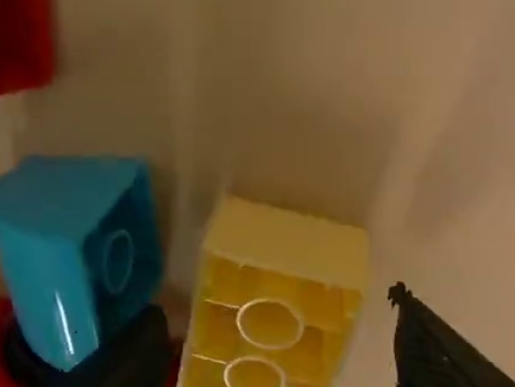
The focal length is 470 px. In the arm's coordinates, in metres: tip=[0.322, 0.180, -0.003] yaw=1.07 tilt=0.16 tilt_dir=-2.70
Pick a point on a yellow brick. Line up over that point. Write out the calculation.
Yellow brick: pixel (268, 325)
Where the gripper would land: (282, 325)
Offset right in the picture ≈ -0.003 m
Offset up in the picture ≈ 0.001 m
Picture right, in the arm's axes = (cos(yaw), sin(yaw)) = (cos(1.07), sin(1.07)) = (0.480, 0.877)
Picture up, in the arm's axes = (-sin(yaw), cos(yaw)) = (-0.877, 0.480)
Move = offset right * picture right + offset up * picture up = -0.003 * (0.480, 0.877) + 0.001 * (-0.877, 0.480) = (-0.002, -0.002) m
Target = tip + move = (0.322, 0.180) + (-0.002, -0.002) = (0.320, 0.178) m
Distance to move = sqrt((-0.002)^2 + (-0.002)^2) = 0.003 m
Lined up before the move (within 0.02 m)? 0.003 < 0.02, so yes
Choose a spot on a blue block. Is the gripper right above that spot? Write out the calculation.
Blue block: pixel (68, 249)
Where the gripper would land: (282, 325)
Offset right in the picture ≈ -0.037 m
Offset up in the picture ≈ 0.022 m
Picture right, in the arm's axes = (cos(yaw), sin(yaw)) = (cos(1.07), sin(1.07)) = (0.480, 0.877)
Picture up, in the arm's axes = (-sin(yaw), cos(yaw)) = (-0.877, 0.480)
Move = offset right * picture right + offset up * picture up = -0.037 * (0.480, 0.877) + 0.022 * (-0.877, 0.480) = (-0.037, -0.022) m
Target = tip + move = (0.322, 0.180) + (-0.037, -0.022) = (0.285, 0.158) m
Distance to move = sqrt((-0.037)^2 + (-0.022)^2) = 0.043 m
Lined up (within 0.02 m)? 0.043 >= 0.02, so no
